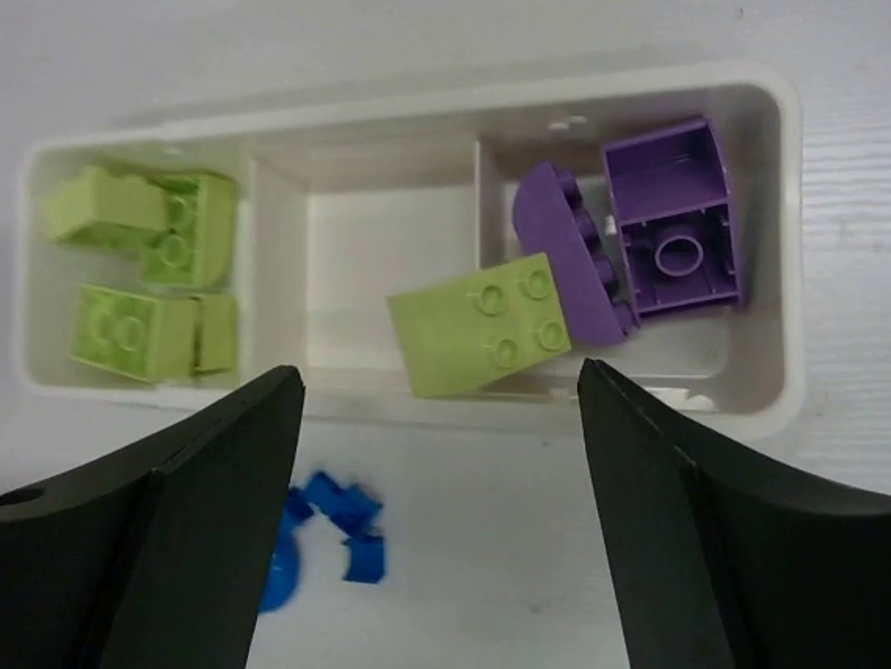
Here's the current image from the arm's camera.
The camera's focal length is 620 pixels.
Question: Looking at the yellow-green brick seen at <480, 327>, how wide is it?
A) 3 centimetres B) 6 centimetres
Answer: A)

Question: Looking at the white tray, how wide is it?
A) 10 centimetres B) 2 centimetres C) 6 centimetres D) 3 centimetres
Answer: A)

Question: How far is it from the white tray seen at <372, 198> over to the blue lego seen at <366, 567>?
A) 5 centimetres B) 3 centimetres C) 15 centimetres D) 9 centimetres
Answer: C)

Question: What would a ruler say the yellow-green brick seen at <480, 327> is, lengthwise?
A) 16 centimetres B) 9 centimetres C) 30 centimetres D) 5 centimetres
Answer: D)

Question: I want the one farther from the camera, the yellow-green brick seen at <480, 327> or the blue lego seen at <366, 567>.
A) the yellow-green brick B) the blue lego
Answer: B)

